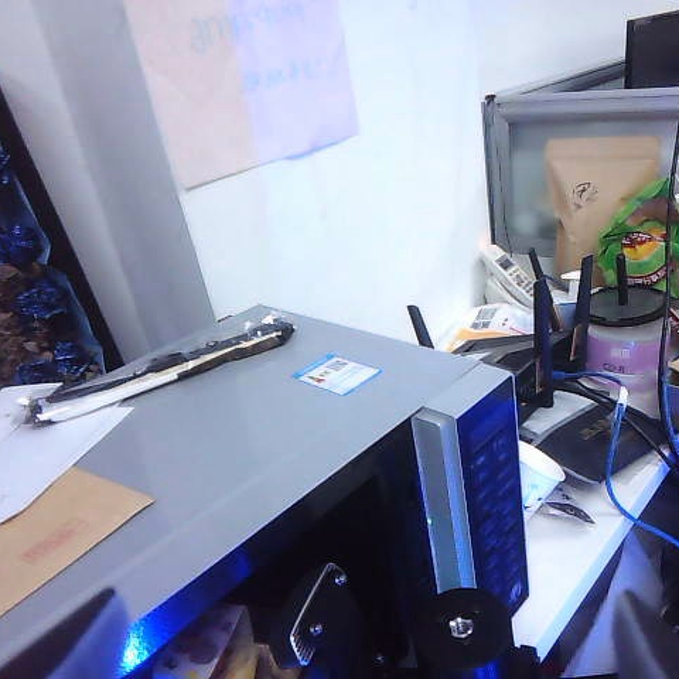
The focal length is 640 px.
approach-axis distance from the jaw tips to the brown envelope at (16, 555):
7.7 inches.
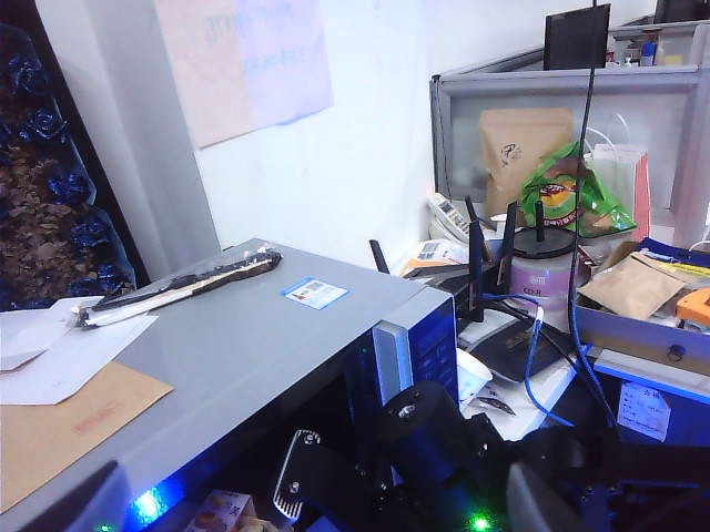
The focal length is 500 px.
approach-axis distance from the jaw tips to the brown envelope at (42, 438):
7.7 inches.
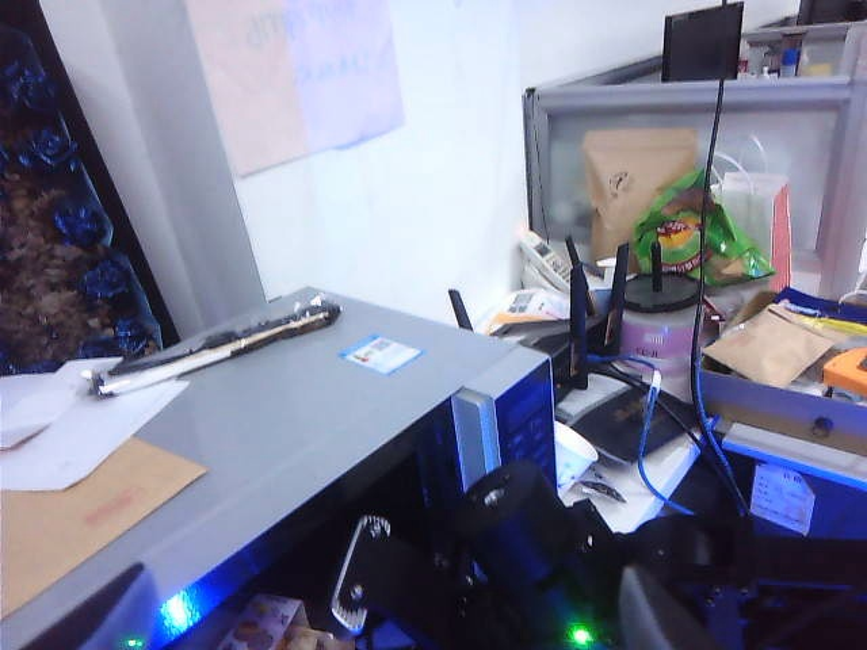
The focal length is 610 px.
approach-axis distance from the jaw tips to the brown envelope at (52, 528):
7.8 inches.
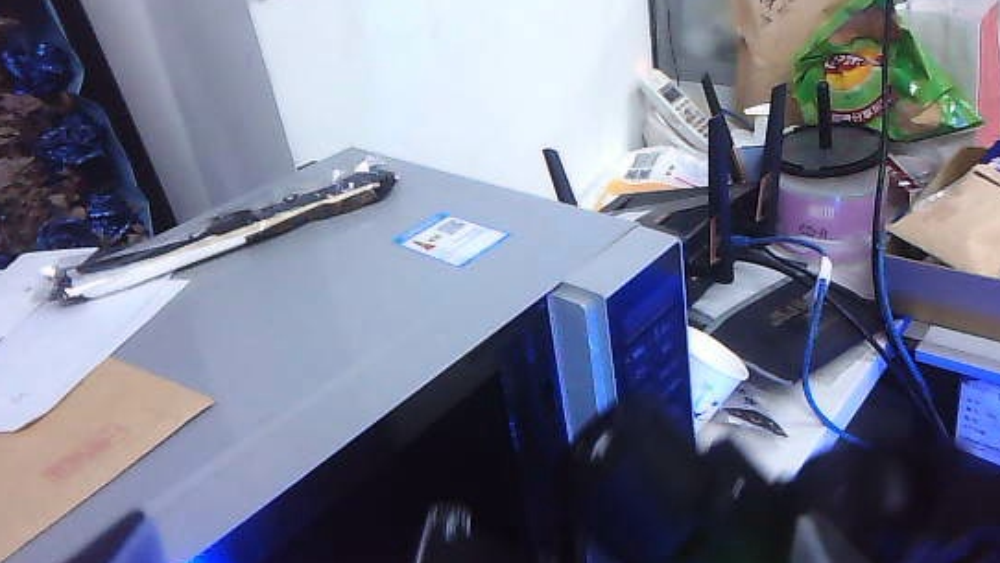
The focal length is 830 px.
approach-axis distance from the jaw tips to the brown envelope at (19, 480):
7.6 inches.
